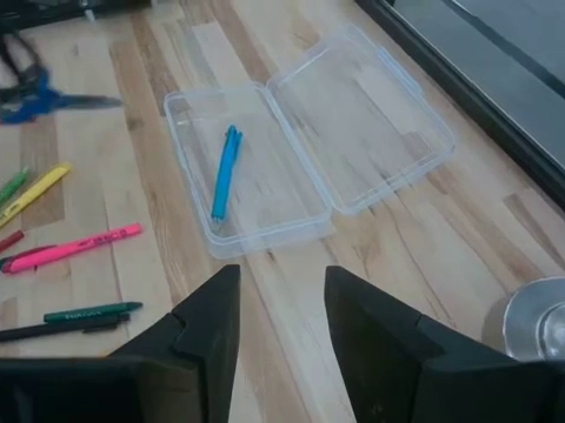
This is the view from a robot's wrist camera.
Query: In a frame centered on the blue pen at <234, 135> with image x pointing right, is the x coordinate of the black pen at <90, 324> positive or negative?
A) negative B) positive
Result: A
Query: For someone facing the camera, would it be right to tell them the black pen at <90, 324> is on their left compared to the blue pen at <234, 135>?
A) no B) yes
Result: A
Query: If objects in the photo were listed from top to bottom, which of the black pen at <90, 324> or the blue pen at <234, 135> would come earlier?
A) the blue pen B) the black pen
Result: A
